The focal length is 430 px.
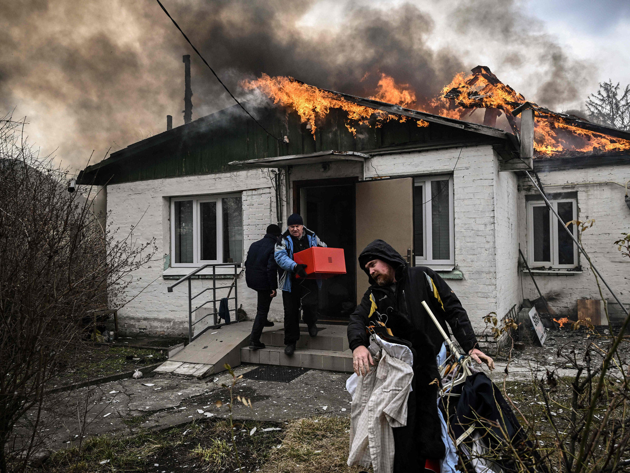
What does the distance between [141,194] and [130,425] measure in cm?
602

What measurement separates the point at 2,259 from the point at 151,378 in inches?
155

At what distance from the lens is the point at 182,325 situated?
8.88 meters

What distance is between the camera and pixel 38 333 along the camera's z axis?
268 centimetres

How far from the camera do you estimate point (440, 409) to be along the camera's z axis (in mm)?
2458

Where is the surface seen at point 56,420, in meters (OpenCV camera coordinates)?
(-2.28, 1.61, 3.87)

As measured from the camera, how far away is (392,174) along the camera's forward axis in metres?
7.18

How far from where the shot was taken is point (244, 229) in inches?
324

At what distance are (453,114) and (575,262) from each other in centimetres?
400

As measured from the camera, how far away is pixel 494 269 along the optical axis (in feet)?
21.2

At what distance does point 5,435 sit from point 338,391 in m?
3.41

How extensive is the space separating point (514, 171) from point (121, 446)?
25.0ft

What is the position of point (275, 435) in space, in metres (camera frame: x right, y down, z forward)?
(-0.36, 1.82, 3.96)

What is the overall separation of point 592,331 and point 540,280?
7833 millimetres

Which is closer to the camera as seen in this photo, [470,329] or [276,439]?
[470,329]

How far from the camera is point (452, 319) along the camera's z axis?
2760 millimetres

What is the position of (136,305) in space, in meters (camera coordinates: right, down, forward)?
(-3.81, 1.47, 9.34)

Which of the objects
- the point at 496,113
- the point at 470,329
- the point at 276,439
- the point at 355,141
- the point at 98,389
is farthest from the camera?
the point at 496,113

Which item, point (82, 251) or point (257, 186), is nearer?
point (82, 251)

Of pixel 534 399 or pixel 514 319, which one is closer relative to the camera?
pixel 534 399

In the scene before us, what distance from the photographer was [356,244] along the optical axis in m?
7.10

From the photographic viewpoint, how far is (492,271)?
6471 mm

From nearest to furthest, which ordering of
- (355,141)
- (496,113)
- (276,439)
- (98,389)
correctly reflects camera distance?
1. (276,439)
2. (98,389)
3. (355,141)
4. (496,113)
